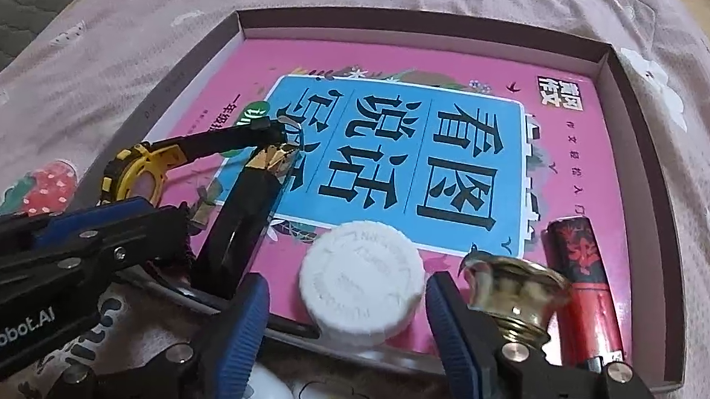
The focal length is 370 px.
To stop the white round cap seen at column 363, row 285 from being pushed sideways into the brass knob, which side of the white round cap seen at column 363, row 285 should a stopper go on, left or right, as the camera sees it?
Right
Suppose the red tube is rotated so it points at the white round cap seen at column 363, row 285. Does it then point left or right in the camera's view?
Left
Of the two sideways gaps around the red tube, is the gap to the left border the smaller one?
No
